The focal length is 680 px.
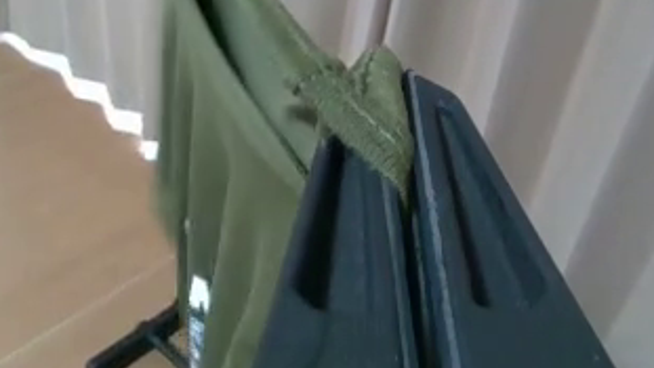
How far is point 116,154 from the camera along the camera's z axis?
4.957ft

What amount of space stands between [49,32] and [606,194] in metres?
1.24

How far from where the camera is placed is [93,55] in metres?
1.50

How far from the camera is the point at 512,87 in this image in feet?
2.98

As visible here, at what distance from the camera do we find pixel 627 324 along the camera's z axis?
3.328ft

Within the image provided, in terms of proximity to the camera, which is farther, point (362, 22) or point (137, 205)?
point (137, 205)

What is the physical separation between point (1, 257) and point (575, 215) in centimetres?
100.1

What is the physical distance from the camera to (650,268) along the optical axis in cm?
94.5

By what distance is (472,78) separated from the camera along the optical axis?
972 mm

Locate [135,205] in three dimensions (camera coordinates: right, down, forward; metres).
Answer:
(-0.387, 0.040, 1.405)

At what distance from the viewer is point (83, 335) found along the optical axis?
1.17 m

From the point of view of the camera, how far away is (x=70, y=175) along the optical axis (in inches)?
57.04

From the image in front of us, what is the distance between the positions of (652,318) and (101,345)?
33.73 inches

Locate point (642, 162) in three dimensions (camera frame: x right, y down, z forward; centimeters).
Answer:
(40.7, -2.8, 87.2)

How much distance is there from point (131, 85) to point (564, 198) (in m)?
0.93

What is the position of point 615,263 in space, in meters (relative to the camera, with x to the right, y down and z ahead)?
(0.410, 0.113, 0.975)

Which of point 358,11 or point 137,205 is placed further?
point 137,205

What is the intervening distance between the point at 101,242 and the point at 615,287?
906mm

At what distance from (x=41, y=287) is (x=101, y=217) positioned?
0.613 ft

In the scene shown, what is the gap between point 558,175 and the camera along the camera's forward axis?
96.8 cm
